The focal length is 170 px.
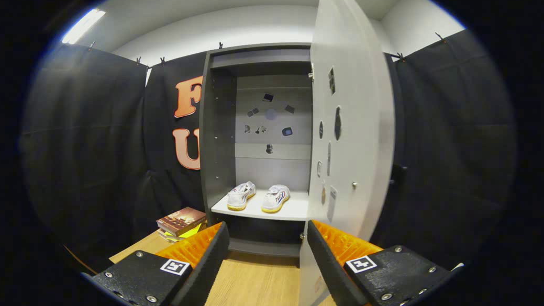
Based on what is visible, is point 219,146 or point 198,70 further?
point 198,70

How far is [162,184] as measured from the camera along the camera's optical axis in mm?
1037

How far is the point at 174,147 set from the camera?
1003 millimetres

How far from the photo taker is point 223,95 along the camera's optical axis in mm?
625

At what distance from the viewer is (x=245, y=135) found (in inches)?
29.94

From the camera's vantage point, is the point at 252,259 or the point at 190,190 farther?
the point at 190,190

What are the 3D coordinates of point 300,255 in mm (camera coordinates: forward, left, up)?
(484, -100, -401)

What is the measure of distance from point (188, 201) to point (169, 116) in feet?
2.205

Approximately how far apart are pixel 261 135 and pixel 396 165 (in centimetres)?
75.0

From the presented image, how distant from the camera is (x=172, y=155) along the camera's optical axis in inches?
39.89

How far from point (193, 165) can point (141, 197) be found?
0.531 m

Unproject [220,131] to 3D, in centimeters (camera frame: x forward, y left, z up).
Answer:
(62.6, 19.4, 9.6)

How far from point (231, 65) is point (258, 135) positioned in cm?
36.5

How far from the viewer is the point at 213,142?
57.8cm

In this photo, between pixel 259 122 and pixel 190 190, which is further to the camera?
pixel 190 190

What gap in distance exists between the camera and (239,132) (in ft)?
2.502

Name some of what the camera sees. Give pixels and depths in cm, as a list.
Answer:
- cabinet shelf [290,210]: 52.1 cm

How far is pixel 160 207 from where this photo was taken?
104.8 centimetres
